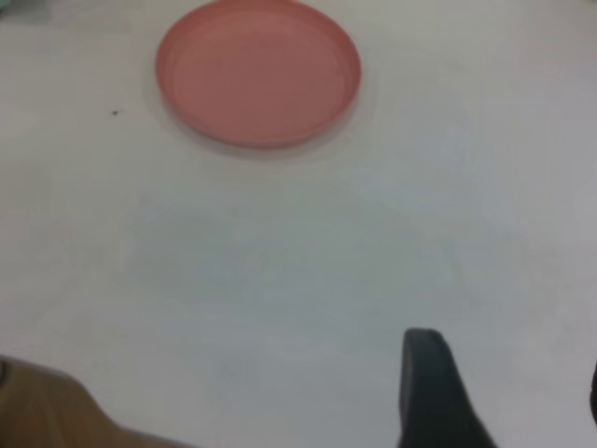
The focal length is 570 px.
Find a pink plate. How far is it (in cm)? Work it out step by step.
Pixel: (258, 72)
Opposite edges: (156, 74), (360, 74)
Size in pixels = 360 - 156 = 204 px
Physical size ≈ 20.2 cm
Depth = focal length · physical size / size in pixels = 570 · 20.2 / 204 = 56.4 cm
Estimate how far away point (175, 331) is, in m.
0.435
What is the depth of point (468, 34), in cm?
62.8
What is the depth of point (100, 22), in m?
0.604
